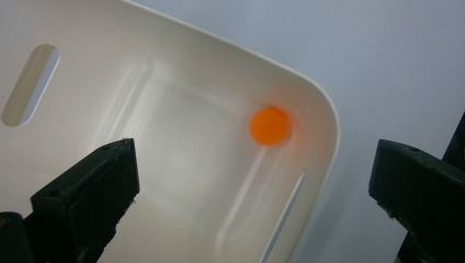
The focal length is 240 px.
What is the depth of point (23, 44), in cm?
19.8
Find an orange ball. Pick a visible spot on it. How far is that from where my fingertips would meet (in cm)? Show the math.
Where the fingertips would meet: pixel (252, 147), depth ≈ 11.4 cm
Orange ball: pixel (269, 121), depth ≈ 27.6 cm
Forward = object depth - fingertip depth = 27.6 - 11.4 = 16.2 cm
Right of the fingertips ≈ 3.3 cm
Down from the fingertips ≈ -2.0 cm
Total distance = √(forward² + right² + down²) = √(16.2² + 3.3² + (-2.0)²) = 16.7 cm
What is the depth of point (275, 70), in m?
0.143
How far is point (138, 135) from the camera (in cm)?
30.4
